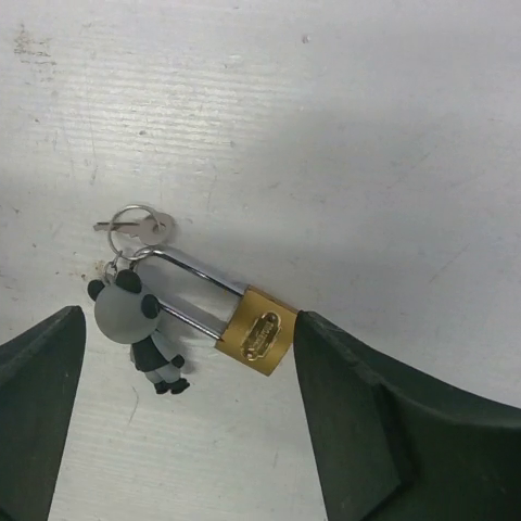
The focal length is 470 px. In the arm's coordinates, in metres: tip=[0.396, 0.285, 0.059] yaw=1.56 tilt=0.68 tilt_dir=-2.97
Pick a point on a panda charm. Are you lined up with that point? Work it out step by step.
Panda charm: pixel (128, 308)
Where the gripper would land if it went straight down: (206, 279)
Error right in the image: about -0.028 m
Error up in the image: about -0.007 m
Image right, in the arm's axes = (cos(yaw), sin(yaw)) = (cos(1.56), sin(1.56)) = (0.011, 1.000)
Image up, in the arm's axes = (-sin(yaw), cos(yaw)) = (-1.000, 0.011)
Move = error right * image right + error up * image up = -0.028 * (0.011, 1.000) + (-0.007) * (-1.000, 0.011) = (0.007, -0.028) m
Target = tip + move = (0.396, 0.285) + (0.007, -0.028) = (0.403, 0.257) m
Length of the move = sqrt(0.007^2 + (-0.028)^2) = 0.029 m
Lined up (within 0.02 m)? 0.029 >= 0.02, so no
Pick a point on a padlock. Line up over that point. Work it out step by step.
Padlock: pixel (253, 339)
Where the gripper would land if it went straight down: (206, 279)
Error right in the image: about 0.020 m
Error up in the image: about -0.021 m
Image right, in the arm's axes = (cos(yaw), sin(yaw)) = (cos(1.56), sin(1.56)) = (0.011, 1.000)
Image up, in the arm's axes = (-sin(yaw), cos(yaw)) = (-1.000, 0.011)
Move = error right * image right + error up * image up = 0.020 * (0.011, 1.000) + (-0.021) * (-1.000, 0.011) = (0.021, 0.020) m
Target = tip + move = (0.396, 0.285) + (0.021, 0.020) = (0.417, 0.305) m
Length of the move = sqrt(0.021^2 + 0.020^2) = 0.029 m
Lined up already (within 0.02 m)? 0.029 >= 0.02, so no
